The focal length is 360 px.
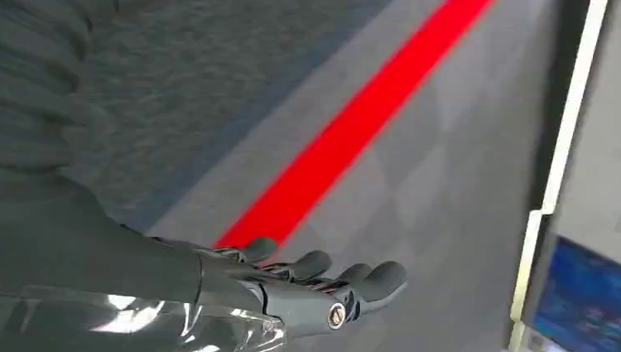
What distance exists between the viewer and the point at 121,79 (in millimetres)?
959

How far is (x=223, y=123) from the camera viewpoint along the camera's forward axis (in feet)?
4.083

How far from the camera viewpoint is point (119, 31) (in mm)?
917

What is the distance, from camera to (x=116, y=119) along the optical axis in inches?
38.73

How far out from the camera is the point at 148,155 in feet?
3.572

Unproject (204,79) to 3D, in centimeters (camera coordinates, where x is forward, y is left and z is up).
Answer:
(113.1, 33.4, 30.5)

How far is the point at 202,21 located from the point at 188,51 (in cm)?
9.9

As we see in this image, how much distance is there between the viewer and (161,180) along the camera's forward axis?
1.152 meters

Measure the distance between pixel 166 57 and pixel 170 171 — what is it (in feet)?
1.157

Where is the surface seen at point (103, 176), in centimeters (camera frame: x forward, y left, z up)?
(101.6, 58.7, -0.2)

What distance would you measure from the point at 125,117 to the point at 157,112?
3.64 inches

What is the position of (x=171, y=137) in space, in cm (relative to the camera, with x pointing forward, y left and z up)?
(112.5, 43.3, 11.9)

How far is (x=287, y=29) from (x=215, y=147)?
19.59 inches

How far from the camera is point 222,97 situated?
3.946 ft

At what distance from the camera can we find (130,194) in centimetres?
109.3

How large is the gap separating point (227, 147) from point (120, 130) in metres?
0.370

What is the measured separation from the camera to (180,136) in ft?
3.756

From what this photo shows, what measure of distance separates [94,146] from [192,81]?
333 millimetres
